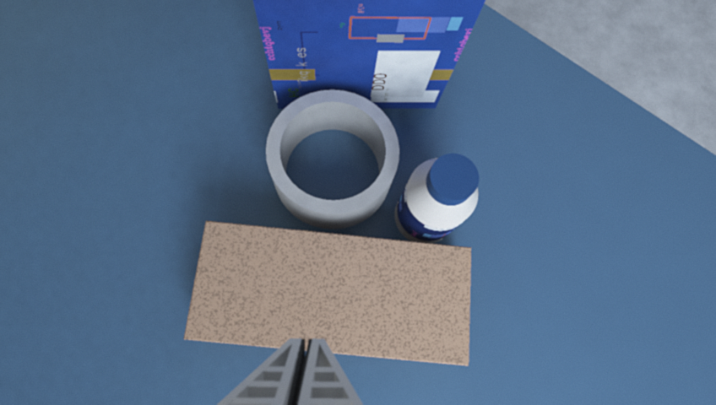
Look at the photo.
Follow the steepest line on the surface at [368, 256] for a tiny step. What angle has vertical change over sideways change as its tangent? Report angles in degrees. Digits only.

0

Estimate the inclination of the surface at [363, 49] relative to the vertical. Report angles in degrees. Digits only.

0

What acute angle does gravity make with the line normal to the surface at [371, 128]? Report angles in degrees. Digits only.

90

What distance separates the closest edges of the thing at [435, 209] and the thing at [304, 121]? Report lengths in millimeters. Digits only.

10

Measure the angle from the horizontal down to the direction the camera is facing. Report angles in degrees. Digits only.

74

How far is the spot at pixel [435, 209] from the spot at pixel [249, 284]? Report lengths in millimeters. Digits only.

132

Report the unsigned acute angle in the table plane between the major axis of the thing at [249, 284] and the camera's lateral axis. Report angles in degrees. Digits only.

5

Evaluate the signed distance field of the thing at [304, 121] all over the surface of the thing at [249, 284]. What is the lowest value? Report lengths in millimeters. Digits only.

12

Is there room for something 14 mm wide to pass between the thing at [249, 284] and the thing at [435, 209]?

No.

